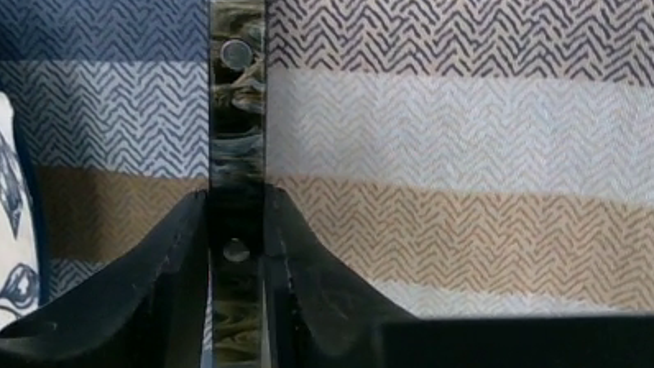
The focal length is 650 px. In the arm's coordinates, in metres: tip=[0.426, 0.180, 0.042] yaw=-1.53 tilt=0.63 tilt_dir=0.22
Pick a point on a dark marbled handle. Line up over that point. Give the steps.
Dark marbled handle: at (234, 48)
Spot straight below the gripper: (236, 202)
Error right in the picture ~ 0.003 m
Error up in the picture ~ 0.037 m
Picture right, in the arm's axes = (cos(yaw), sin(yaw)) = (cos(-1.53), sin(-1.53)) = (0.041, -0.999)
Picture up, in the arm's axes = (-sin(yaw), cos(yaw)) = (0.999, 0.041)
Move = error right * picture right + error up * picture up = 0.003 * (0.041, -0.999) + 0.037 * (0.999, 0.041) = (0.037, -0.001) m
Goal = tip + move = (0.426, 0.180) + (0.037, -0.001) = (0.463, 0.179) m
Length of the move = sqrt(0.037**2 + (-0.001)**2) = 0.037 m
Lined up before moving (within 0.02 m)? 0.037 >= 0.02, so no
